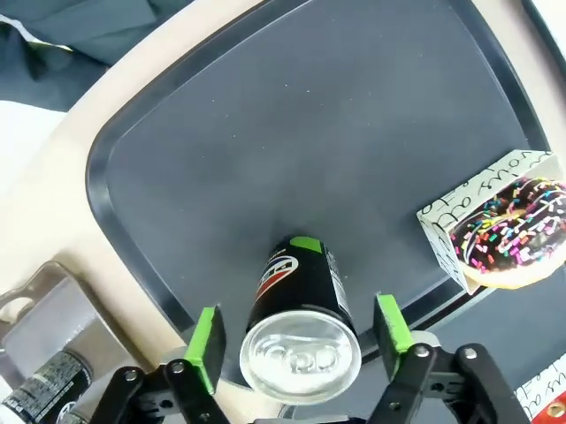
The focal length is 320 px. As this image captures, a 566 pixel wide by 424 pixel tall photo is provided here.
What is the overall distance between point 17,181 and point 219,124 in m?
0.226

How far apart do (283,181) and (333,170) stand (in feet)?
0.119

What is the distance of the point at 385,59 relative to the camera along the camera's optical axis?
0.655 ft

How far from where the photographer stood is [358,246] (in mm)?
231

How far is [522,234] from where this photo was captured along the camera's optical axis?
13.8 cm

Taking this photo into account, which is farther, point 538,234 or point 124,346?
point 124,346

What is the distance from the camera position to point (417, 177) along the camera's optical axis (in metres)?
0.217

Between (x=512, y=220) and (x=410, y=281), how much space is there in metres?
0.103

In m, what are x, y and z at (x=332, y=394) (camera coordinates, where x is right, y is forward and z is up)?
(0.022, 0.127, -0.080)

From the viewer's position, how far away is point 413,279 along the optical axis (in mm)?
235

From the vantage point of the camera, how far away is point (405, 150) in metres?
0.213

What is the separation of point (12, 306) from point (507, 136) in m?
0.530

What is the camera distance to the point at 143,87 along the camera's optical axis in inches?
8.59

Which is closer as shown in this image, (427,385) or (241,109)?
(427,385)

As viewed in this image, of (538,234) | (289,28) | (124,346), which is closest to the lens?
(538,234)

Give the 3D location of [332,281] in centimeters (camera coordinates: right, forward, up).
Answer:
(2.5, 16.3, -3.4)

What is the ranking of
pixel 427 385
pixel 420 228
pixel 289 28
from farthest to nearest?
pixel 420 228
pixel 289 28
pixel 427 385

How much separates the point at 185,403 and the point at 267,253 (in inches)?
6.39

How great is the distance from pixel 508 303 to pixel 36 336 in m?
0.501

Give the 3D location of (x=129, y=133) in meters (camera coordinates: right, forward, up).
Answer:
(-0.118, 0.223, 0.064)

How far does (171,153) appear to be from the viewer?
224mm

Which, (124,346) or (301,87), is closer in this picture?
(301,87)

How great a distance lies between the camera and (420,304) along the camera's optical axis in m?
0.239
